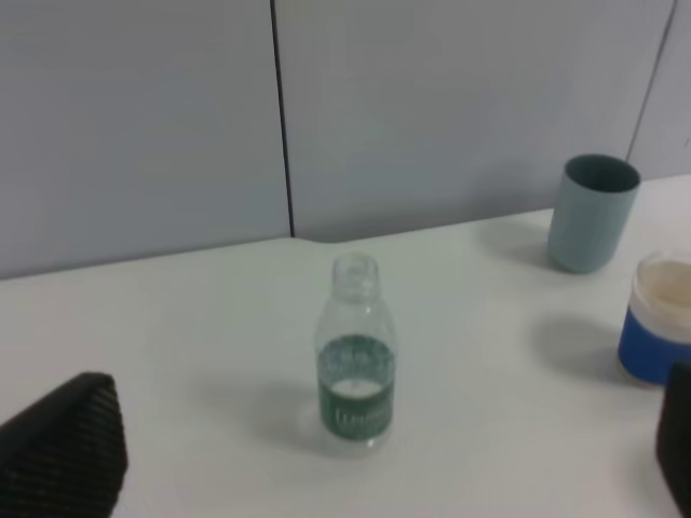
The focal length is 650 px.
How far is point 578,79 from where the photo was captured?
0.721m

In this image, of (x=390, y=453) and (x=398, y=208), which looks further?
(x=398, y=208)

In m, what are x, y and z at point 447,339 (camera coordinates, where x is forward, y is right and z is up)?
(0.621, 0.090, -0.073)

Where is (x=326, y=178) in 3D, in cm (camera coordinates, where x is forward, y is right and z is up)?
(71.8, -2.8, 9.2)

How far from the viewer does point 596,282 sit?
69.8 centimetres

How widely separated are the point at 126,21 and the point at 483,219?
45.8 centimetres

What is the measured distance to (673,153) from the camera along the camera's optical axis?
83.6 centimetres

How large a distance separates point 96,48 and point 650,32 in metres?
0.562

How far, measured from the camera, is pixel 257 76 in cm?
62.8

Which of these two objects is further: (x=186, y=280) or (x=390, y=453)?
(x=186, y=280)

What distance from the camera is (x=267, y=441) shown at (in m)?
0.515

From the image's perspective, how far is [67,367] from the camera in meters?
0.594

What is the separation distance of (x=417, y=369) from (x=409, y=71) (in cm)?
30.0

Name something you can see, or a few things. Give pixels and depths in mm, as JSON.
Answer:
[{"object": "blue-banded cup", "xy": [659, 318], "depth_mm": 535}, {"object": "bottle", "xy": [356, 367], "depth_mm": 461}, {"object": "teal cup", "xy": [592, 212], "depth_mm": 660}]

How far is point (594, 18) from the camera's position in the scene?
26.86 inches

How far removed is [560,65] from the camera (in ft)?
2.314

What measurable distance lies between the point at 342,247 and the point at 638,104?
37.9cm

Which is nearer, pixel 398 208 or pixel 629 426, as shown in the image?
pixel 629 426
